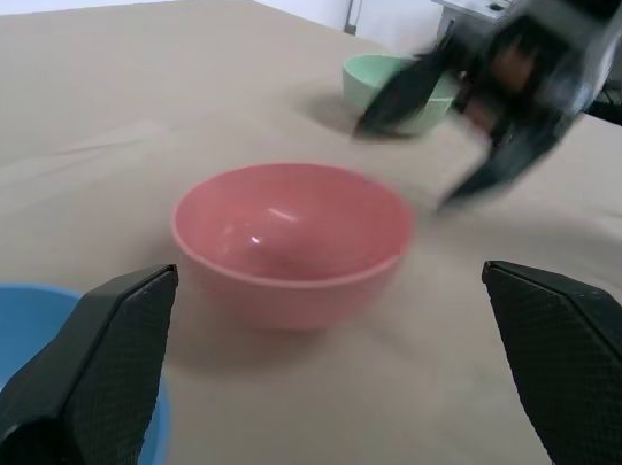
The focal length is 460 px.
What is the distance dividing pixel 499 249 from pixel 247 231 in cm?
19.4

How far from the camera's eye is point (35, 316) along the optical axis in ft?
0.653

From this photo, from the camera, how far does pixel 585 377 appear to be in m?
0.071

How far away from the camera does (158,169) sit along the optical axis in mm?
371

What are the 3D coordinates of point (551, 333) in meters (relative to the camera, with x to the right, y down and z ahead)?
(0.042, 0.018, 0.080)

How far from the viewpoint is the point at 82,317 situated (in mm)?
69

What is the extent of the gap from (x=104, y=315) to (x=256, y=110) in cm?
44.8

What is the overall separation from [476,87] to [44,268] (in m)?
0.271

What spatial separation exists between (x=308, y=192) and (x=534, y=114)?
14.2cm

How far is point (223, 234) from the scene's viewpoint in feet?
0.960

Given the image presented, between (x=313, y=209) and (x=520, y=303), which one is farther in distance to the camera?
(x=313, y=209)

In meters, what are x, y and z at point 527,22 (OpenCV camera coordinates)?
(0.107, -0.105, 0.229)

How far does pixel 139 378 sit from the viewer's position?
0.076m

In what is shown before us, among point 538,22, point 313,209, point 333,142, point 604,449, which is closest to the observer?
point 604,449

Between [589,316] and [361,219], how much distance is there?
223 mm

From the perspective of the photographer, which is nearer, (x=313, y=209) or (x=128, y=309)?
(x=128, y=309)

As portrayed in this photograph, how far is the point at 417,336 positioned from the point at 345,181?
0.350 feet

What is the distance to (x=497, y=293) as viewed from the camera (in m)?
0.099

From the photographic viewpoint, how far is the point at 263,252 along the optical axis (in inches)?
11.72

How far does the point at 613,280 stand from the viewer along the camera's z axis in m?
0.351

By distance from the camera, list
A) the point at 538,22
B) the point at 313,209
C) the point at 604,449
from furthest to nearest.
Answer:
the point at 313,209 → the point at 538,22 → the point at 604,449

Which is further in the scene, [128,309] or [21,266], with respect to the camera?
[21,266]

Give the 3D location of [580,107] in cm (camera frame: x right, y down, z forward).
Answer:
(13.3, -6.2, 22.9)
